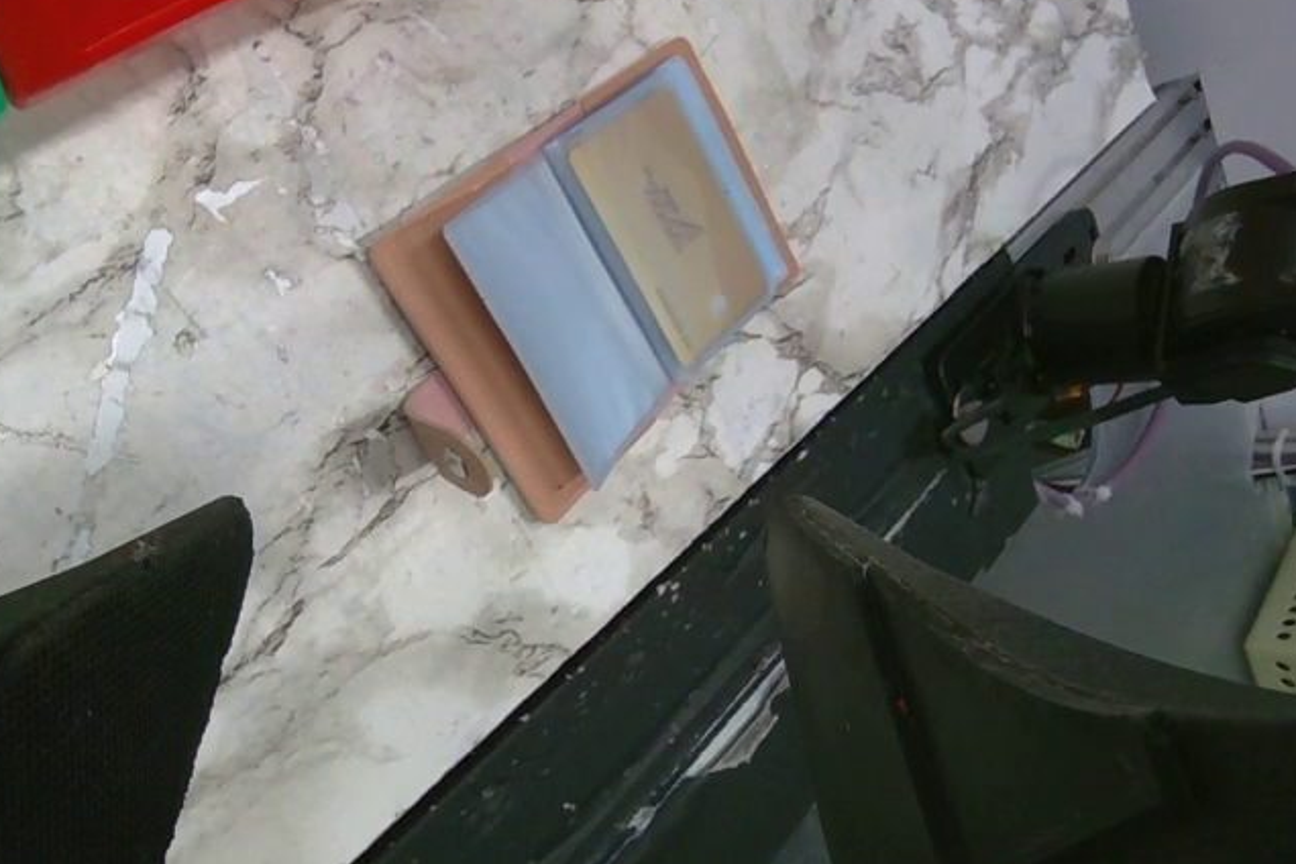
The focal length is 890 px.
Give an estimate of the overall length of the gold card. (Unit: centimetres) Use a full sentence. The actual length of the gold card is close to 8.4 cm.
